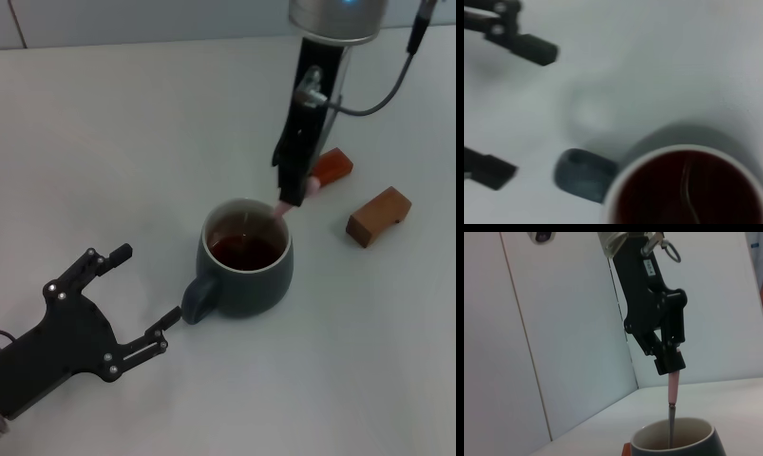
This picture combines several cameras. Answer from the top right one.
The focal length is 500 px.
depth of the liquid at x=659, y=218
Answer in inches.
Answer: roughly 12.5 inches
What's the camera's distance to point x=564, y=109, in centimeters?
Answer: roughly 32.9 centimeters
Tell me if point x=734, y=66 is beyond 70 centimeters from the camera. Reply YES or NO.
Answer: NO
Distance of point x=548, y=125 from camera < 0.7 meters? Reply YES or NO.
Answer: YES
